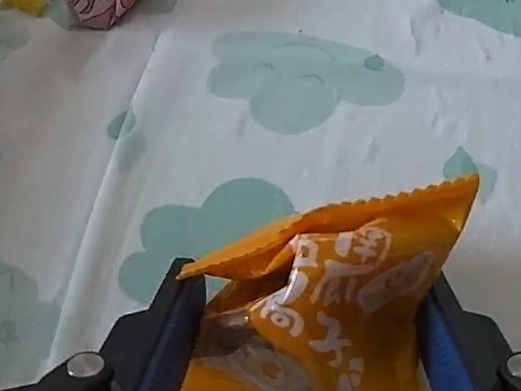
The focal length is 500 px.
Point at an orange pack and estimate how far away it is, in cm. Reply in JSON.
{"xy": [305, 346], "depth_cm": 9.0}
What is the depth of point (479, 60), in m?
0.175
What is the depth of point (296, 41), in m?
0.182
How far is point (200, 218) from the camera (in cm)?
14.3
